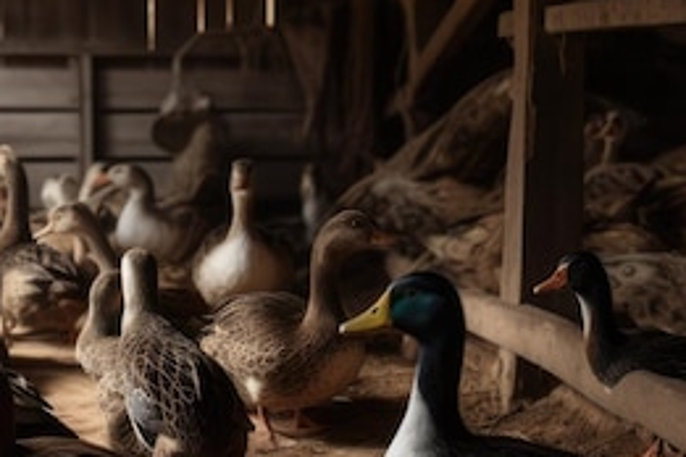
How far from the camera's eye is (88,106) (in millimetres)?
13616

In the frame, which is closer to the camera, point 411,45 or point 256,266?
point 256,266

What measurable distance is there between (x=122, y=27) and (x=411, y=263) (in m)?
5.51

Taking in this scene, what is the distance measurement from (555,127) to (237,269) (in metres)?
2.75

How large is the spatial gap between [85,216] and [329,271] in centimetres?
321

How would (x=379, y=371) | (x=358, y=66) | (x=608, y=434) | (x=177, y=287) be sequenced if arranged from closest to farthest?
(x=608, y=434)
(x=379, y=371)
(x=177, y=287)
(x=358, y=66)

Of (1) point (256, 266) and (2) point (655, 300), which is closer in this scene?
(2) point (655, 300)

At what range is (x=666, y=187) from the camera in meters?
8.78

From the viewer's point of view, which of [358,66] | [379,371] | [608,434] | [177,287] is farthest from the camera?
[358,66]

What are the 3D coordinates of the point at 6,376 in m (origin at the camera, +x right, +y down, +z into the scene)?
(-1.27, 0.56, 5.32)

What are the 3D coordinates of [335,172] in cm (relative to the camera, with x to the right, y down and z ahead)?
(-8, -53, 1334)

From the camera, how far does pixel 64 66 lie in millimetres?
13642

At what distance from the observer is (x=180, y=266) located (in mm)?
11808

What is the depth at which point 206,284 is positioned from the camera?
9195 millimetres

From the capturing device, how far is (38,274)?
28.9ft

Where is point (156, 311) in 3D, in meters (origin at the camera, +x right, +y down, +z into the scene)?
(-0.96, 0.43, 7.29)

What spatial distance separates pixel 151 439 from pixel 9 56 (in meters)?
8.26

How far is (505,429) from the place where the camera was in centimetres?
694

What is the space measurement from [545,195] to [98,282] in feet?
7.93

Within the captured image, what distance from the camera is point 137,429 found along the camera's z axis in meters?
6.01

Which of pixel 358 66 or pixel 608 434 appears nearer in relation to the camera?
pixel 608 434

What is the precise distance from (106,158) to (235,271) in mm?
5201

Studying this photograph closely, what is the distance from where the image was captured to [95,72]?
1372cm
